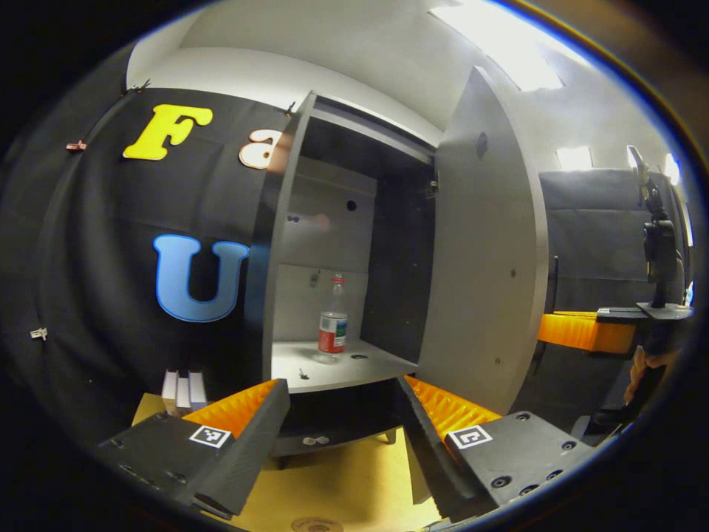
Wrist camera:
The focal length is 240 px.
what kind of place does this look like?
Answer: an indoor room with ceiling lights
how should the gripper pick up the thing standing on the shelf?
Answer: gently around its middle, keeping it upright
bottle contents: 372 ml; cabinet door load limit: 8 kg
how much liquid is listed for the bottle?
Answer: 372 ml
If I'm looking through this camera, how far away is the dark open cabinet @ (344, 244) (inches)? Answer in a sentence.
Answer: Seen from the camera, the dark open cabinet @ (344, 244) lies at a depth of 28.1 inches.
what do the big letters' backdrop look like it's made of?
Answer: black fabric
